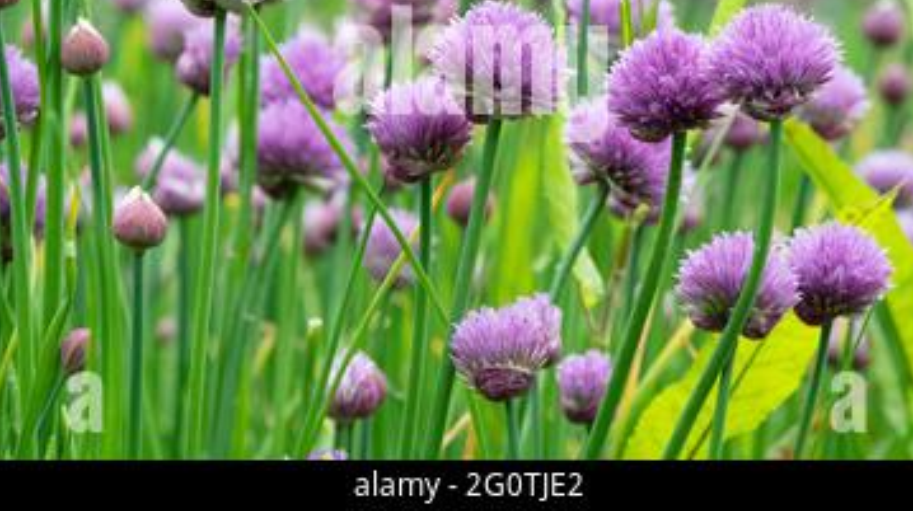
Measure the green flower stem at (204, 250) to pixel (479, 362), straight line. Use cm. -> Roughly 8.0 cm.
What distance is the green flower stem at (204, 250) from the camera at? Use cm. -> Roughly 66.7 cm.
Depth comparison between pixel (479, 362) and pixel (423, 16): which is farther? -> Pixel (423, 16).
